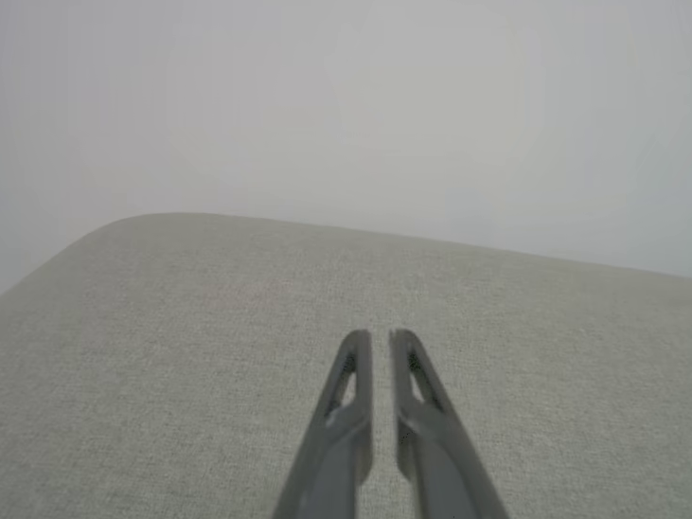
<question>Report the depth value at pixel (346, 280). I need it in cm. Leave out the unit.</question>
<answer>39.4</answer>
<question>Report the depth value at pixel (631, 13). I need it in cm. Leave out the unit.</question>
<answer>53.0</answer>
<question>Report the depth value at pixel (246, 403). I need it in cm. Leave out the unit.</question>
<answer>26.3</answer>
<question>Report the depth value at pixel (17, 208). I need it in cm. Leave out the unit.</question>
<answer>69.6</answer>
